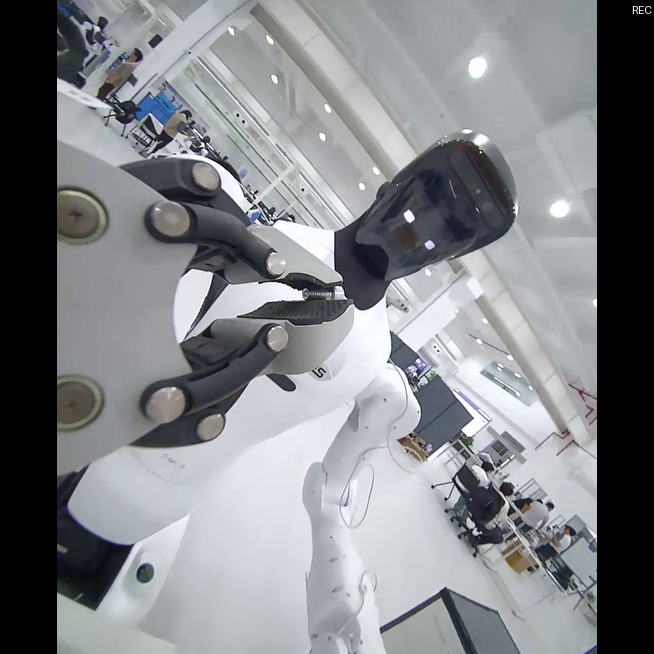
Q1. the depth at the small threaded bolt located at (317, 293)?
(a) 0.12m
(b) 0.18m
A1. (a) 0.12m

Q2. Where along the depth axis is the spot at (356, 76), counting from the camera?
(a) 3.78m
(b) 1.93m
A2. (a) 3.78m

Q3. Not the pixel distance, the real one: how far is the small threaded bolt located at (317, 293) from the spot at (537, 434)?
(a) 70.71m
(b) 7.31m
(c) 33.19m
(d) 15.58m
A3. (b) 7.31m

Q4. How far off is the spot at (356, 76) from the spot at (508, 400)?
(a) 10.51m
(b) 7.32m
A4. (b) 7.32m

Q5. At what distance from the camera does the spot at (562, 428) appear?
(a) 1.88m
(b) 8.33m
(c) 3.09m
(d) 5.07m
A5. (d) 5.07m

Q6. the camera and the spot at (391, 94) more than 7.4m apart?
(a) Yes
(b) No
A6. (b) No

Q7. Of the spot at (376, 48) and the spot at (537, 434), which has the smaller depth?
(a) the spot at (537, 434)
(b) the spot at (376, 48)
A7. (b) the spot at (376, 48)

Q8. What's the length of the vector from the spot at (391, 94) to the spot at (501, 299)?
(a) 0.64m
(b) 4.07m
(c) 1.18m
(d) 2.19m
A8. (b) 4.07m

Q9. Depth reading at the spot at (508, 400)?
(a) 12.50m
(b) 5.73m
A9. (b) 5.73m

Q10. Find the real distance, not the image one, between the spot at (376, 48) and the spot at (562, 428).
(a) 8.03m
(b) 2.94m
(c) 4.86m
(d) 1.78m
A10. (a) 8.03m

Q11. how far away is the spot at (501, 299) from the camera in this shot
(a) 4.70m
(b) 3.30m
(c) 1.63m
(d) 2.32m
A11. (a) 4.70m

